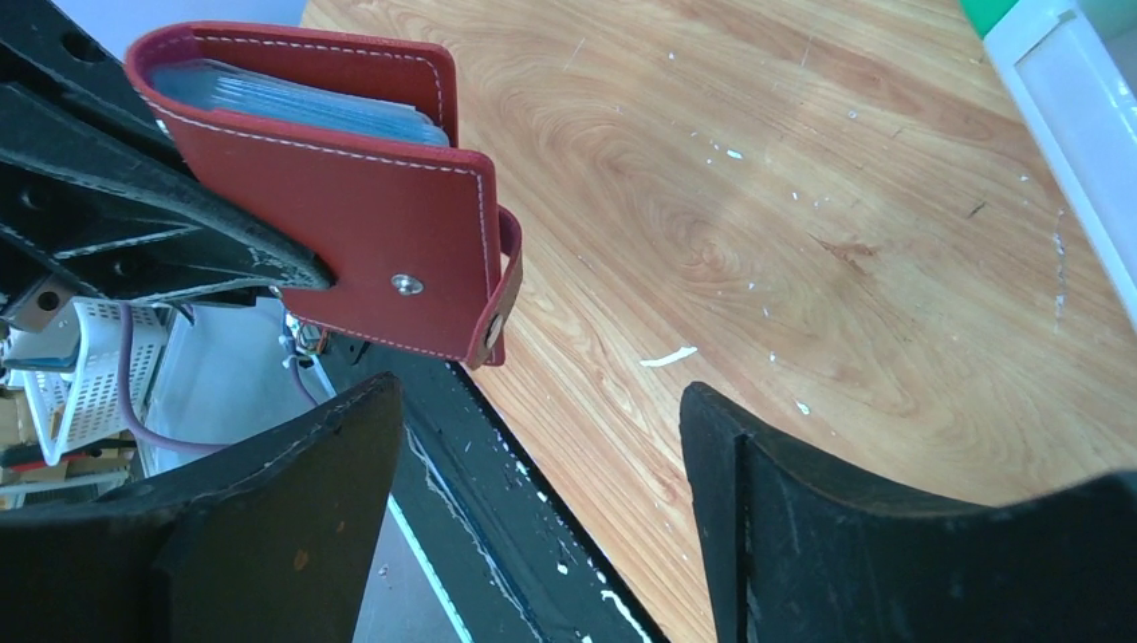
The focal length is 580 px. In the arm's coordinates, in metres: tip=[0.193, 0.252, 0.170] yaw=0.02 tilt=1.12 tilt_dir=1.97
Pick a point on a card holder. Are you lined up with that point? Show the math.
Card holder: pixel (385, 201)
Where the gripper would land if lowered straight down: (759, 384)
Offset right in the image ~ -0.011 m
Offset up in the image ~ 0.042 m
Image right, in the arm's axes = (cos(yaw), sin(yaw)) = (cos(0.02), sin(0.02)) = (1.000, 0.020)
Image up, in the arm's axes = (-sin(yaw), cos(yaw)) = (-0.020, 1.000)
Move = offset right * image right + offset up * image up = -0.011 * (1.000, 0.020) + 0.042 * (-0.020, 1.000) = (-0.012, 0.042) m
Goal = tip + move = (0.193, 0.252) + (-0.012, 0.042) = (0.181, 0.294) m
Distance to move = sqrt((-0.012)**2 + 0.042**2) = 0.044 m
Lined up (within 0.02 m)? 0.044 >= 0.02, so no
